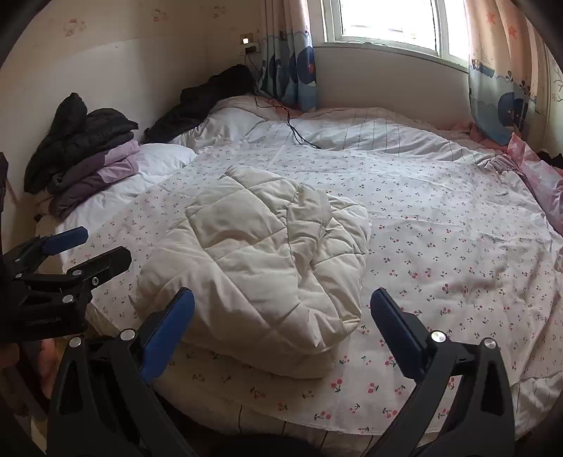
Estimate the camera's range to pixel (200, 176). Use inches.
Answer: It's 24 inches away.
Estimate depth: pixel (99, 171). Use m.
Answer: 0.42 metres or so.
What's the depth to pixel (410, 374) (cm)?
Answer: Approximately 6 centimetres.
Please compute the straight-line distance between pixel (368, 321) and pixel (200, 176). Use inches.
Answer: Around 23 inches, point to point.
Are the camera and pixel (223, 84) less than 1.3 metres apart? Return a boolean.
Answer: True
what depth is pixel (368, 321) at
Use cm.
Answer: Pixel (368, 321) sits about 26 centimetres away.
